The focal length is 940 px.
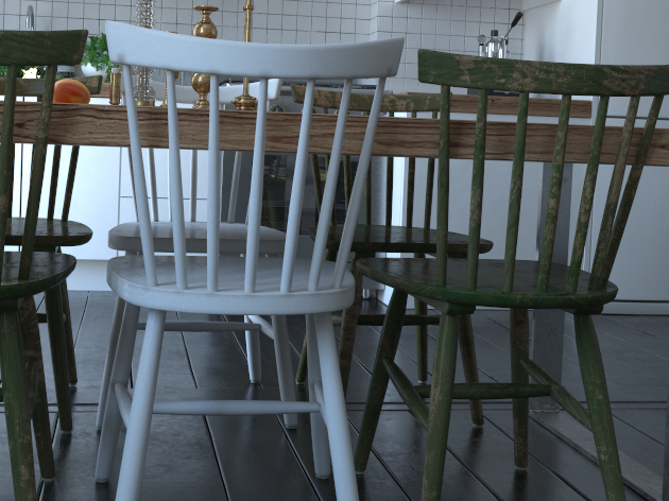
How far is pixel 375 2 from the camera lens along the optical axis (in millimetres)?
4388

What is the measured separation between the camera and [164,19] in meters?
4.27

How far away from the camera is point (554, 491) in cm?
193

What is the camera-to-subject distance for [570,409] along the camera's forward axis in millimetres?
1753

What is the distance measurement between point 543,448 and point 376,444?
0.38m

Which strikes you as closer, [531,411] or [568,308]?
[568,308]

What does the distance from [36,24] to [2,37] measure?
3.10 metres

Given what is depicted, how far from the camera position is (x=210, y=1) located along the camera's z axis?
4301 mm

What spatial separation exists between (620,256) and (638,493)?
84.5 inches

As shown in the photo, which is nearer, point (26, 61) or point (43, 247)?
point (26, 61)

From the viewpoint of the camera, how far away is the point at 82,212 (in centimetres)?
381

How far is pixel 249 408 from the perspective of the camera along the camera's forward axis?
65.5 inches

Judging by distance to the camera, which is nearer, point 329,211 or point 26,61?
point 26,61

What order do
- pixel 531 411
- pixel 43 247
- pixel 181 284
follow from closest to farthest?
pixel 181 284
pixel 43 247
pixel 531 411

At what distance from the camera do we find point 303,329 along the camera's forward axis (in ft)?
11.0

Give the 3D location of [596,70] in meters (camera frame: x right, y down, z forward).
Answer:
(0.41, -0.28, 1.47)

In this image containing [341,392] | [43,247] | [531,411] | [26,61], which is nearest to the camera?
[26,61]

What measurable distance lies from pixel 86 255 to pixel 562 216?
2.15 metres

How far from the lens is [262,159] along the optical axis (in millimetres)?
1359

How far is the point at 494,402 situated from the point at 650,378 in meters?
0.64

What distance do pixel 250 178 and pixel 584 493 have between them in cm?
218

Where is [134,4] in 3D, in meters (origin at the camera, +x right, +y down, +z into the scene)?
(-0.93, -1.14, 4.23)

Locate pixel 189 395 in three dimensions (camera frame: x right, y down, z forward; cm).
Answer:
(-37, 37, 243)
